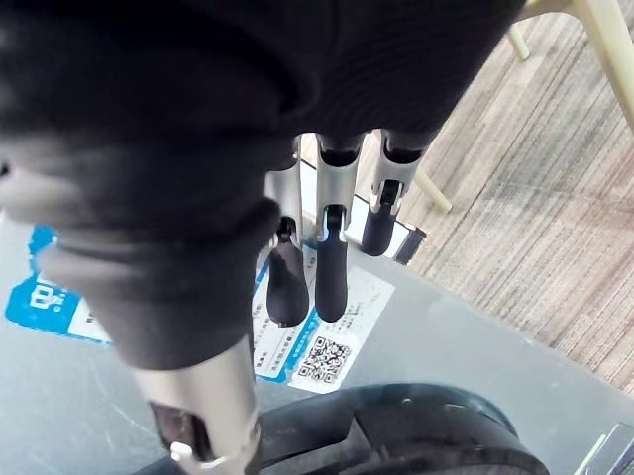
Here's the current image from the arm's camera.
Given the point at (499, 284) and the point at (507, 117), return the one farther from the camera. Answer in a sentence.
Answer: The point at (507, 117) is further away.
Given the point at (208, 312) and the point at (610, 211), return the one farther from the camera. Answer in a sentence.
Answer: The point at (610, 211) is further away.
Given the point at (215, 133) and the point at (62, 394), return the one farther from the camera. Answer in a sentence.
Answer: The point at (62, 394) is further away.
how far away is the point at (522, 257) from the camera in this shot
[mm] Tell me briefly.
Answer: Depth: 581 mm.
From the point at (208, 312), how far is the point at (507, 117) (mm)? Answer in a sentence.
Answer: It's about 884 mm.
